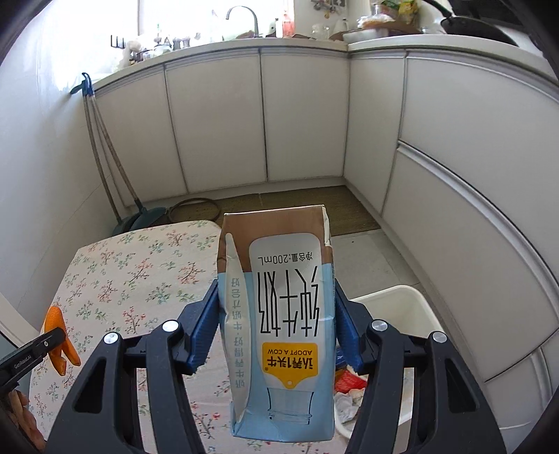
depth margin the point at <195, 244> over the point at <193, 343> = 0.380 m.
depth margin the point at <199, 181> over the point at <284, 84> = 0.219 m.
depth margin the point at <189, 147> over the point at <343, 283> = 0.187 m.
